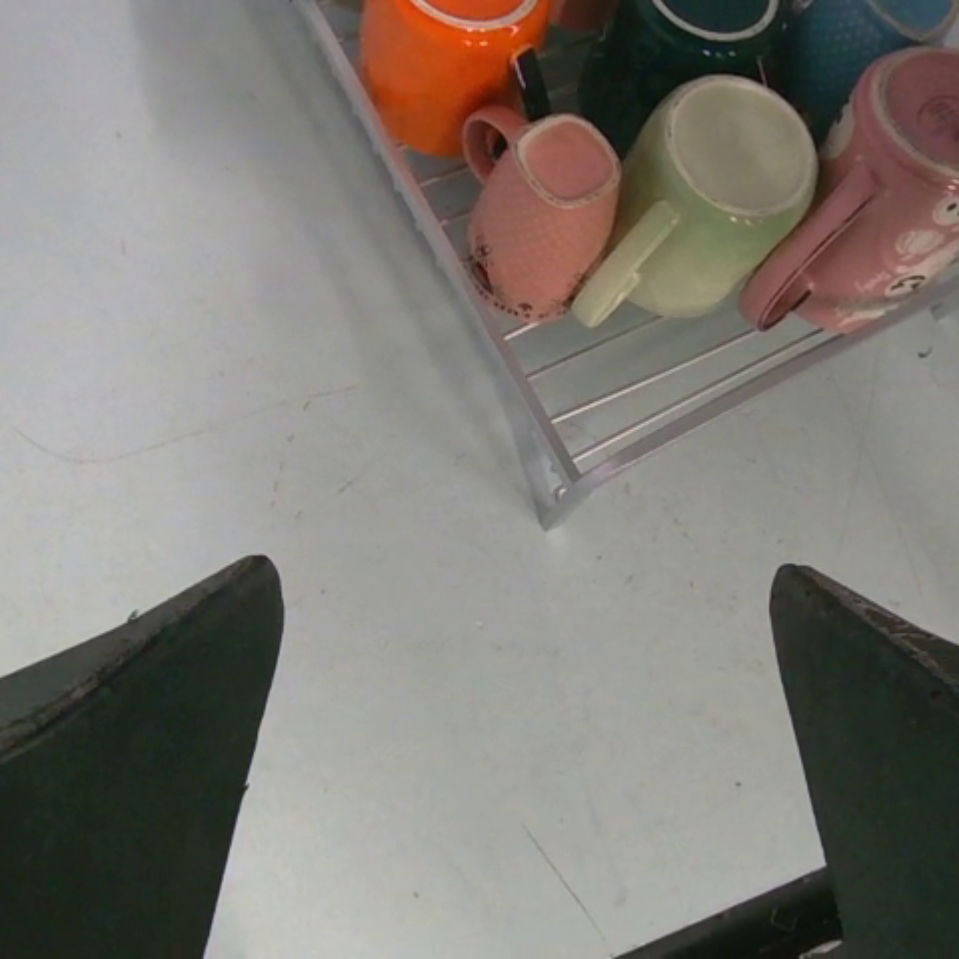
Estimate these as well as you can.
**Question:** To swap the places of the pink patterned cup at (540, 228) and the green cup at (722, 164), which way in the image must the green cup at (722, 164) move, left or right?
a) right
b) left
**Answer:** b

**Question:** Suppose someone mistakenly exchanged the positions of the pink patterned cup at (540, 228) and the green cup at (722, 164). Would the pink patterned cup at (540, 228) end up on the left or right of the green cup at (722, 164) from this camera's view?
a) left
b) right
**Answer:** b

